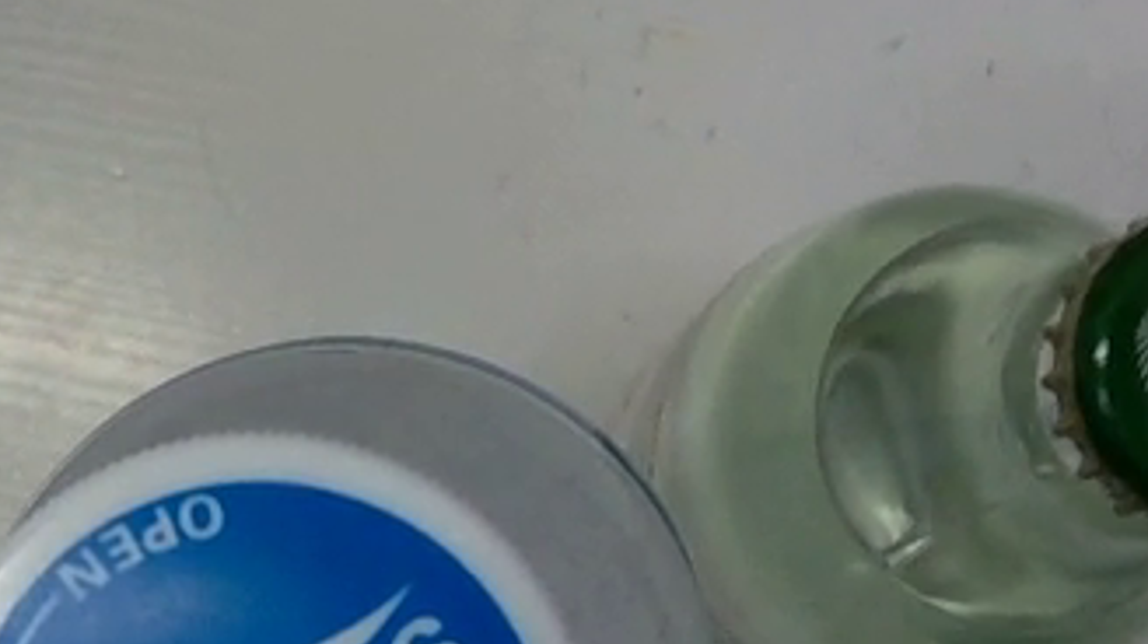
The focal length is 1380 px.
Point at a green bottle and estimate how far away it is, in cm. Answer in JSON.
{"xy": [953, 446], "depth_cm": 13.4}
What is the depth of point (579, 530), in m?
0.08
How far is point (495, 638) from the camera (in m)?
0.07
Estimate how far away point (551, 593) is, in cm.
7.1
